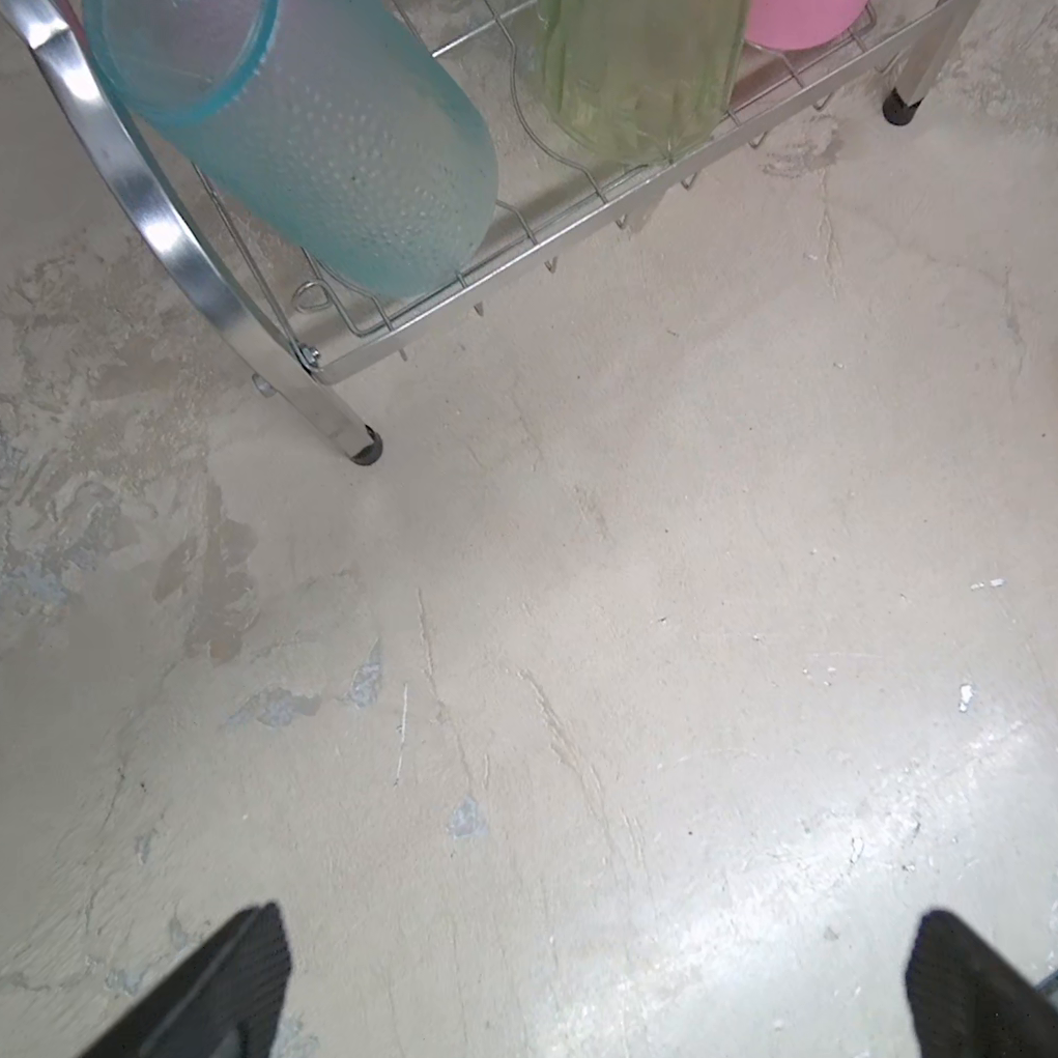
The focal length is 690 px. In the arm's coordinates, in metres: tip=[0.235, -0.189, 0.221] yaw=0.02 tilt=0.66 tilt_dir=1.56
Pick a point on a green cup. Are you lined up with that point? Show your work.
Green cup: pixel (639, 49)
Where the gripper would land if lowered vertically: (573, 781)
Gap right in the picture ~ 0.022 m
Gap up in the picture ~ 0.236 m
Picture right, in the arm's axes = (cos(yaw), sin(yaw)) = (cos(0.02), sin(0.02)) = (1.000, 0.020)
Picture up, in the arm's axes = (-sin(yaw), cos(yaw)) = (-0.020, 1.000)
Move = gap right * picture right + gap up * picture up = 0.022 * (1.000, 0.020) + 0.236 * (-0.020, 1.000) = (0.017, 0.236) m
New position = tip + move = (0.235, -0.189) + (0.017, 0.236) = (0.252, 0.047) m
Length of the move = sqrt(0.017**2 + 0.236**2) = 0.237 m
Lined up (within 0.02 m)? 0.237 >= 0.02, so no
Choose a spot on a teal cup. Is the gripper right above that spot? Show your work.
Teal cup: pixel (329, 135)
Where the gripper would land if lowered vertically: (573, 781)
Gap right in the picture ~ -0.069 m
Gap up in the picture ~ 0.176 m
Picture right, in the arm's axes = (cos(yaw), sin(yaw)) = (cos(0.02), sin(0.02)) = (1.000, 0.020)
Picture up, in the arm's axes = (-sin(yaw), cos(yaw)) = (-0.020, 1.000)
Move = gap right * picture right + gap up * picture up = -0.069 * (1.000, 0.020) + 0.176 * (-0.020, 1.000) = (-0.073, 0.175) m
New position = tip + move = (0.235, -0.189) + (-0.073, 0.175) = (0.162, -0.014) m
Length of the move = sqrt((-0.073)**2 + 0.175**2) = 0.190 m
Lined up (within 0.02 m)? 0.190 >= 0.02, so no
